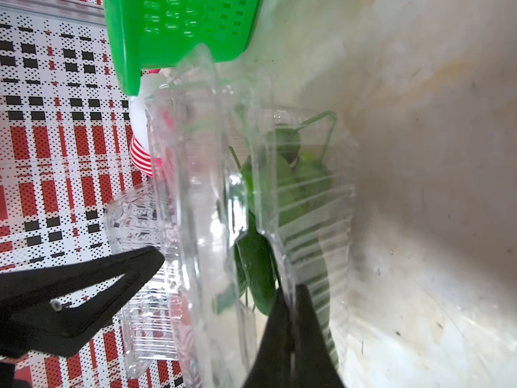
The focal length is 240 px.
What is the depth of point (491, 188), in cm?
8.7
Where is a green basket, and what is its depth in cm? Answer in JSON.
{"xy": [175, 4], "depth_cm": 15.3}
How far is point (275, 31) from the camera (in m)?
0.182
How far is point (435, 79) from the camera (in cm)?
9.7
